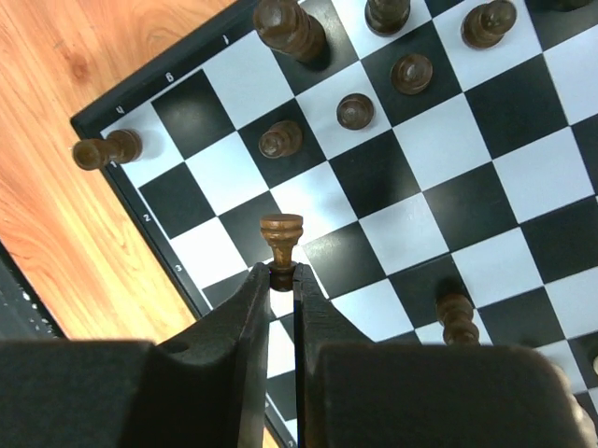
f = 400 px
<question>Answer this for the image: point (223, 382) closer to the camera than point (97, 270)? Reply YES or NO.</question>
<answer>YES.</answer>
<question>quick q: point (525, 117) farther from cam than point (320, 295)? Reply YES or NO.</question>
<answer>YES.</answer>
<question>Work out which of point (82, 326) and point (309, 259) is closer to the camera.</question>
<answer>Point (309, 259).</answer>
